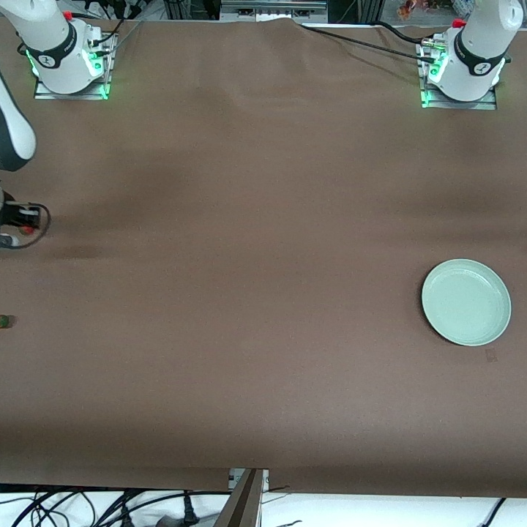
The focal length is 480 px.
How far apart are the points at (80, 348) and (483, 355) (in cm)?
87.7
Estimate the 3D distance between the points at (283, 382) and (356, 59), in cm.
87.2
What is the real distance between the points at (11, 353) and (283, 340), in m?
0.596
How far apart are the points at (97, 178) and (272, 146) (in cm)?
44.2
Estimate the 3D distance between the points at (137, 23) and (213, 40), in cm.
22.3
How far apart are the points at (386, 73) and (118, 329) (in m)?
0.947
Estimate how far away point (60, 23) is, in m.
1.105
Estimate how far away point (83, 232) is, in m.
1.133
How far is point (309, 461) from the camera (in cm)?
97.1
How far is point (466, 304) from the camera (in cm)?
106.6
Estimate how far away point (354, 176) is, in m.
1.179
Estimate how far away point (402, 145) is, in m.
1.204
